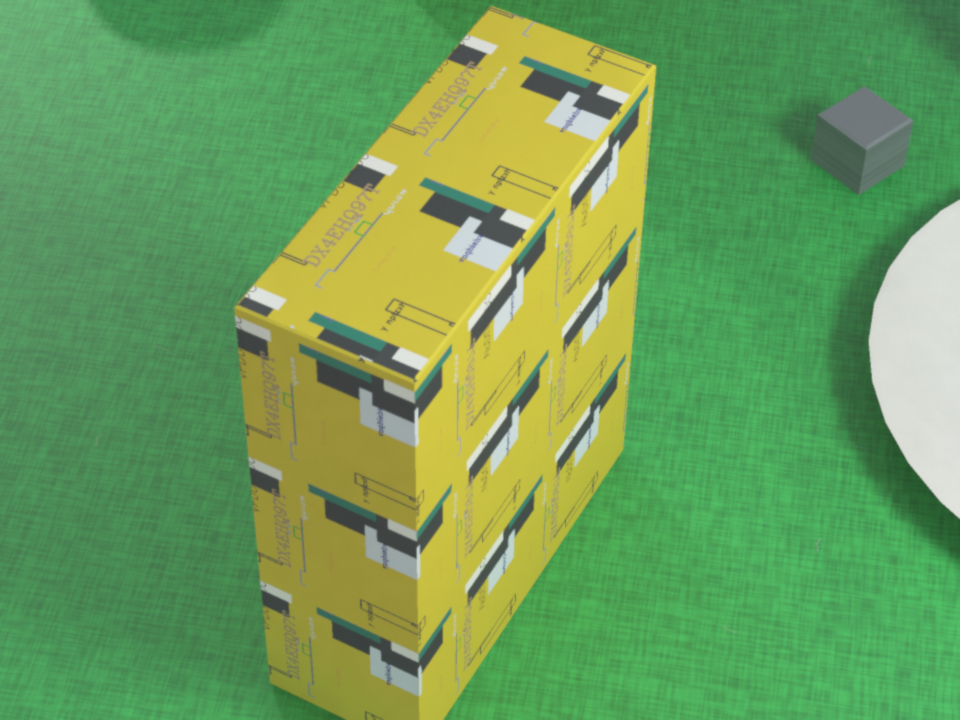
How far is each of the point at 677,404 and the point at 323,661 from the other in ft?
0.659

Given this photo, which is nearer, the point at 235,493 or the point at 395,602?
the point at 395,602

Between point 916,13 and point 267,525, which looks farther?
point 916,13

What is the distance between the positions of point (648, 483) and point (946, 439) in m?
0.117

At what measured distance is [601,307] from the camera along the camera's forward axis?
0.845 m

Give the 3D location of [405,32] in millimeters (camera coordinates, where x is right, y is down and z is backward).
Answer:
(-34, -151, -1112)

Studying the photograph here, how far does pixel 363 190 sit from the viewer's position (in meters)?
0.755

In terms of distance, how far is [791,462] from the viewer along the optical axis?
3.093ft

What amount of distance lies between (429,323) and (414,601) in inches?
4.38

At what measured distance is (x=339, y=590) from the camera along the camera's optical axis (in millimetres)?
802

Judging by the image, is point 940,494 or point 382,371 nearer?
point 382,371

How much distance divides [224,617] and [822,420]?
250mm

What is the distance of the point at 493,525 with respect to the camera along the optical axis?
2.712 ft

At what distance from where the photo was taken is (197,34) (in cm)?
110.9

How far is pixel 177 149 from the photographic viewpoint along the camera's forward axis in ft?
3.470

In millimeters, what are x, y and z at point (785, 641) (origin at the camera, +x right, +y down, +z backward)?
(112, 104, -886)

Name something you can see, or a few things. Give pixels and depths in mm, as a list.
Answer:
- block (861, 140): 1024 mm

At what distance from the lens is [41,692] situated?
867 mm
